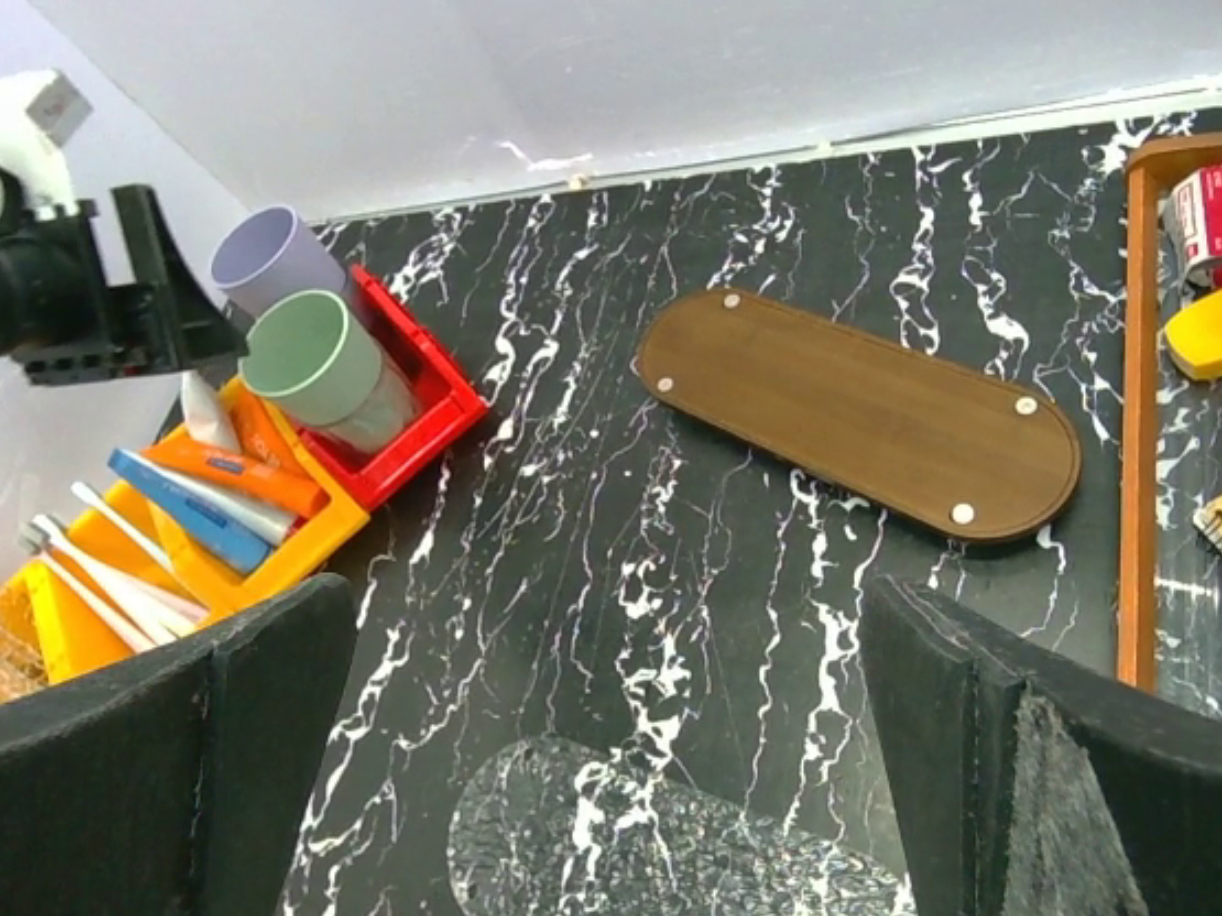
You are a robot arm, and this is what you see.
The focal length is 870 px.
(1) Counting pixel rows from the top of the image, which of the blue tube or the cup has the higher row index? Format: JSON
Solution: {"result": "the blue tube"}
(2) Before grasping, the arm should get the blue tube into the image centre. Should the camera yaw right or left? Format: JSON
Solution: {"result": "left"}
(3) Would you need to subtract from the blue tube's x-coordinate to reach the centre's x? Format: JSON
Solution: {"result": "no"}
